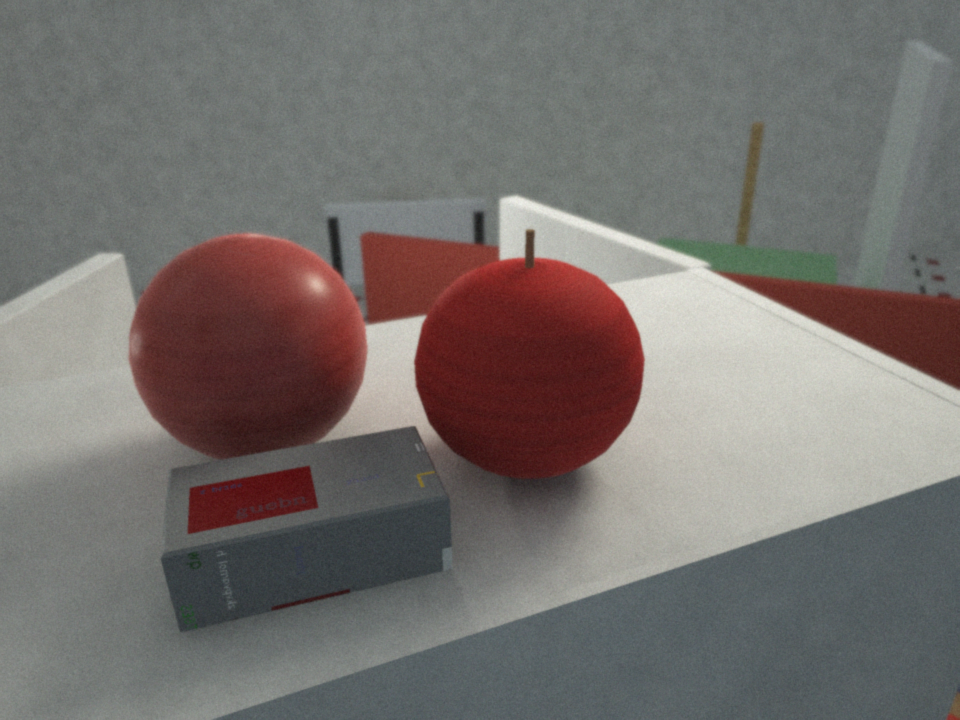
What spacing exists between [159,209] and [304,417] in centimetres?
380.7

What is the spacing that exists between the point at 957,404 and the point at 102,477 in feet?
0.898

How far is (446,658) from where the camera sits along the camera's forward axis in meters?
0.164

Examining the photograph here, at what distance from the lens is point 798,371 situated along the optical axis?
273 mm

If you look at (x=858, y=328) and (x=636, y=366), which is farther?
(x=858, y=328)

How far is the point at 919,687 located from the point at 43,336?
1.295ft

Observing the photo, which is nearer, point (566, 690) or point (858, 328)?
point (566, 690)

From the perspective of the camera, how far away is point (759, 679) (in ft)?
0.714

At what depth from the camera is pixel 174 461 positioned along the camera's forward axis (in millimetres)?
227

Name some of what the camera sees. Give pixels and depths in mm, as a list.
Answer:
- box (302, 525): 163 mm

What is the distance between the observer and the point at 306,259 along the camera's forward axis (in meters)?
0.207

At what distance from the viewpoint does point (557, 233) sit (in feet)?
1.520

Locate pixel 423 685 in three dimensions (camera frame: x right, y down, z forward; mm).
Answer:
(-12, 72, 164)

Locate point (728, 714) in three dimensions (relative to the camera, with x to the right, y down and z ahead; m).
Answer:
(0.073, 0.104, 0.219)

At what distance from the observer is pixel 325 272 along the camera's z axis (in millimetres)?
209

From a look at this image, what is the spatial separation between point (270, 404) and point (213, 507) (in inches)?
1.29

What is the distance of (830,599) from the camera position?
0.703 feet
